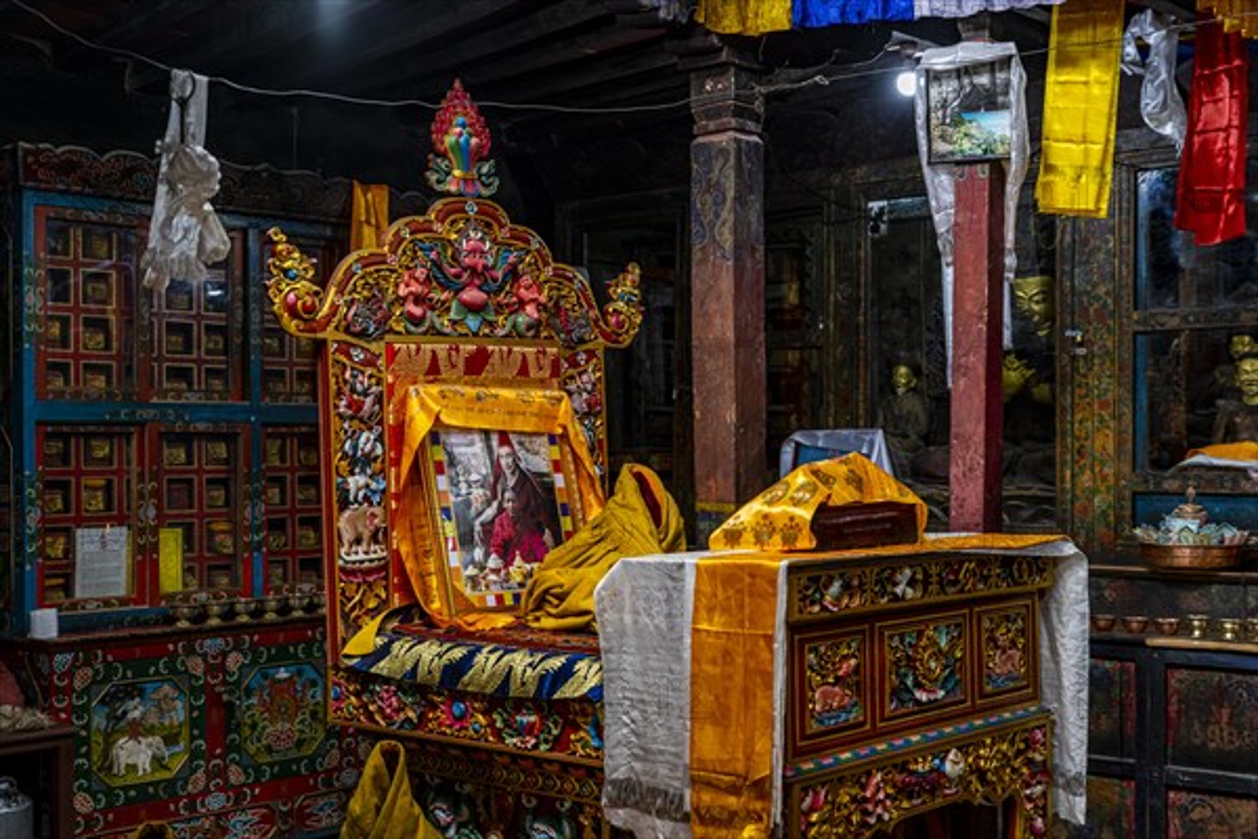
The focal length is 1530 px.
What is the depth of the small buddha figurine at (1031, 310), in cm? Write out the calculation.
Opposite edges: (1038, 274), (1038, 338)
Real span ≈ 31.5 cm
Span in pixels = 338 - 274 = 64 px
Depth = focal length · real span / span in pixels = 1530 · 31.5 / 64 = 753.0 cm
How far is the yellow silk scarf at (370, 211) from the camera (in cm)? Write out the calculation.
Opposite edges: (370, 184), (368, 249)
Real span ≈ 32.4 cm
Span in pixels = √((370 - 368)² + (249 - 184)²) = 65 px
Depth = focal length · real span / span in pixels = 1530 · 32.4 / 65 = 762.6 cm
